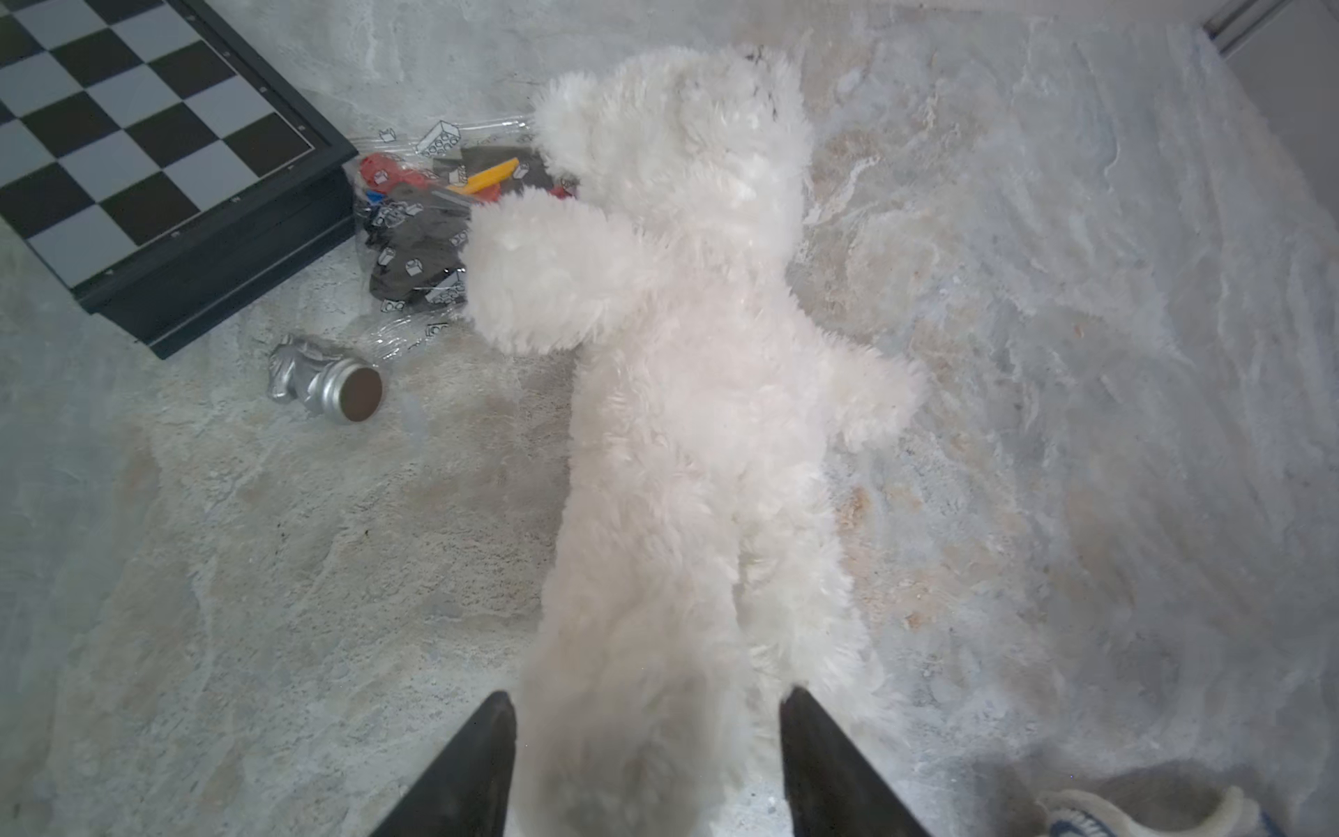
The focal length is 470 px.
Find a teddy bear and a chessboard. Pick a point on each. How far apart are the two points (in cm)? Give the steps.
Teddy bear: at (699, 612), depth ~ 12.6 cm
Chessboard: at (164, 152), depth ~ 21.0 cm
Difference across the image ~ 28.4 cm
Depth difference = 21.0 - 12.6 = 8.4 cm
Total distance = sqrt(difference across the image**2 + depth difference**2) = sqrt(28.4**2 + 8.4**2) = 29.6 cm
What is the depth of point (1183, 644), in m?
0.266
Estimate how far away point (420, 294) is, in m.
0.224
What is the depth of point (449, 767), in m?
0.072
